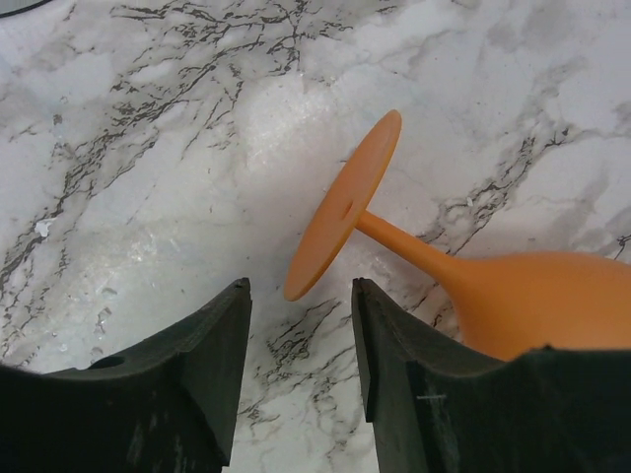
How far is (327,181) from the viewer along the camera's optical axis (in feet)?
0.575

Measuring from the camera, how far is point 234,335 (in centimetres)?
12.2

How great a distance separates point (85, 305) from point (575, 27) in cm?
26.1

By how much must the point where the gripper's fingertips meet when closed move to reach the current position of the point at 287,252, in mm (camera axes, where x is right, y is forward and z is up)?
(-8, 27, 13)

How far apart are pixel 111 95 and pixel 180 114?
0.094 feet

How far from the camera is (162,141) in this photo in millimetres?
164

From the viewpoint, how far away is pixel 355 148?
6.90 inches

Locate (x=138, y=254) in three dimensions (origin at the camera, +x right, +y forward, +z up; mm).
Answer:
(-78, 167, -7)

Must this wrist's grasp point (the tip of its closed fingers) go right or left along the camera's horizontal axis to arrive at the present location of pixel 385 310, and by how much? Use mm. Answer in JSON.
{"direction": "right", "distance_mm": 25}

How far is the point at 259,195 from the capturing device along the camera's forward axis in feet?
0.564

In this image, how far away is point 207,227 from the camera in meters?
0.170

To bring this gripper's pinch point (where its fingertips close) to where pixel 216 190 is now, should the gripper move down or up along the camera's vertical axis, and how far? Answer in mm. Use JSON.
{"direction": "up", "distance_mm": 41}

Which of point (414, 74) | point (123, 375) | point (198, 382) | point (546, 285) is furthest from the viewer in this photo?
point (414, 74)

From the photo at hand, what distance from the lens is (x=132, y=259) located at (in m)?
0.167

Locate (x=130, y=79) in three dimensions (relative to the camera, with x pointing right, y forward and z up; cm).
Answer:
(-7.8, 15.9, 6.7)

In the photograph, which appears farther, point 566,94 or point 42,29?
point 566,94

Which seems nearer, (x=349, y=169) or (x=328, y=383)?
(x=349, y=169)

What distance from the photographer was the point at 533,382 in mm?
33

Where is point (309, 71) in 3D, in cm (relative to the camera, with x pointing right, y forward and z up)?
(-0.4, 16.9, 7.4)

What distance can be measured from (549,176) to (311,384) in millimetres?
156

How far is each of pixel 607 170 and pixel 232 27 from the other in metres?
0.195

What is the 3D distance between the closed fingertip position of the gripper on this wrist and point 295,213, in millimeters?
41

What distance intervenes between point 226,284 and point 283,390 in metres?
0.058

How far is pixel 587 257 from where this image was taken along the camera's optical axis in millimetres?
142

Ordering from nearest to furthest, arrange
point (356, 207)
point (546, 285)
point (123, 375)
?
point (123, 375), point (356, 207), point (546, 285)

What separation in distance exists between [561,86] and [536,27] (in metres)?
0.030

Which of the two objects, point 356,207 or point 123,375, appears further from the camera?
point 356,207
